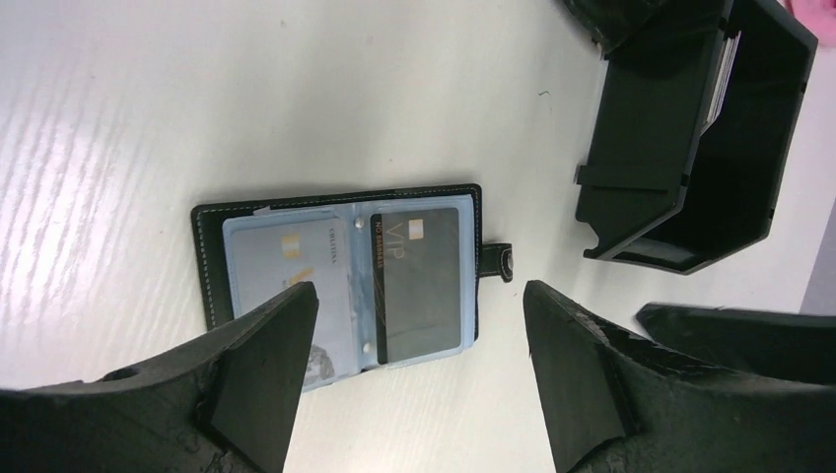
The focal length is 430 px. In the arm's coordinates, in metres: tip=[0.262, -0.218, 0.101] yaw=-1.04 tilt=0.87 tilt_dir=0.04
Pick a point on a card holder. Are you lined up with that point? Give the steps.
Card holder: pixel (384, 246)
Spot straight below the gripper: (343, 254)
Gap right in the image ≈ 0.023 m
Gap up in the image ≈ 0.002 m
Image right, in the arm's axes = (cos(yaw), sin(yaw)) = (cos(-1.04), sin(-1.04)) = (0.506, -0.862)
Image up, in the arm's axes = (-sin(yaw), cos(yaw)) = (0.862, 0.506)
Move = gap right × image right + gap up × image up = 0.023 × (0.506, -0.862) + 0.002 × (0.862, 0.506) = (0.013, -0.019) m
Target = tip + move = (0.262, -0.218) + (0.013, -0.019) = (0.275, -0.237) m
Length of the move = √(0.013² + (-0.019)²) = 0.023 m
Lined up (within 0.02 m)? 0.023 ≥ 0.02, so no
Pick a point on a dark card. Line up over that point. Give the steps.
Dark card: pixel (413, 236)
Spot straight below the gripper: (343, 254)
Gap right in the image ≈ 0.040 m
Gap up in the image ≈ 0.007 m
Image right, in the arm's axes = (cos(yaw), sin(yaw)) = (cos(-1.04), sin(-1.04)) = (0.506, -0.862)
Image up, in the arm's axes = (-sin(yaw), cos(yaw)) = (0.862, 0.506)
Move = gap right × image right + gap up × image up = 0.040 × (0.506, -0.862) + 0.007 × (0.862, 0.506) = (0.026, -0.031) m
Target = tip + move = (0.262, -0.218) + (0.026, -0.031) = (0.288, -0.249) m
Length of the move = √(0.026² + (-0.031)²) = 0.040 m
Lined up before moving (within 0.02 m)? 0.040 ≥ 0.02, so no
